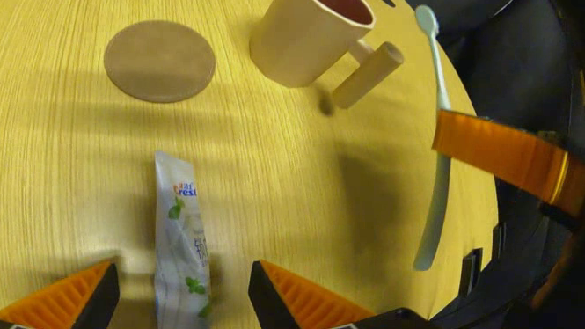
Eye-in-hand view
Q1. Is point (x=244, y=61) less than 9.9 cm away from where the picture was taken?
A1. no

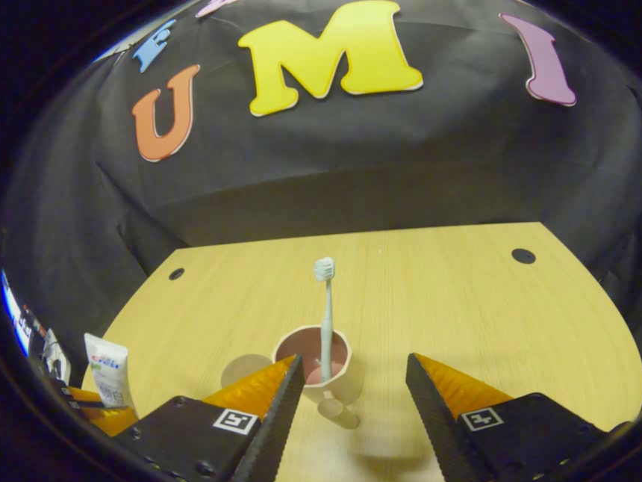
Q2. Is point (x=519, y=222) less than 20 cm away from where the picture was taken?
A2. no

